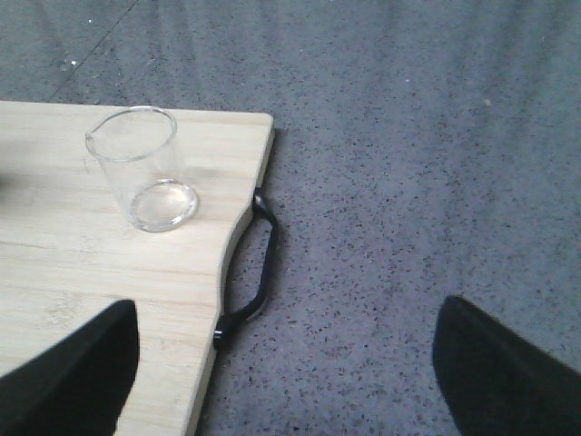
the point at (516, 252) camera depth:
0.27 meters.
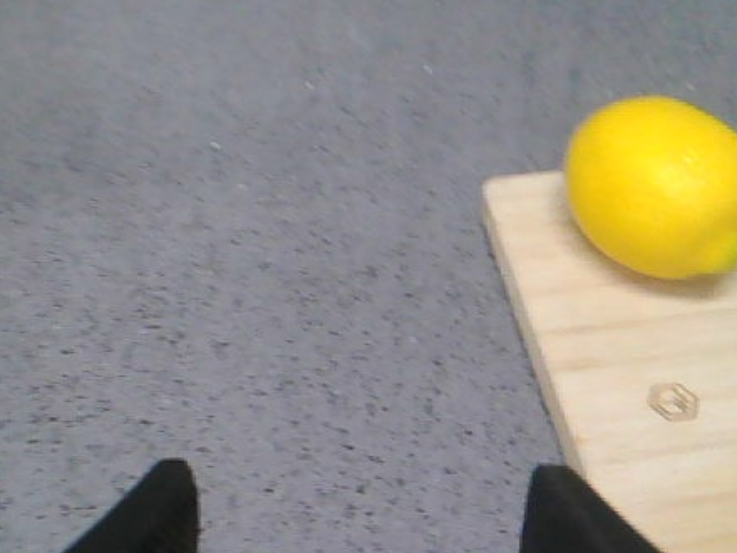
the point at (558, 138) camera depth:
0.44 meters.
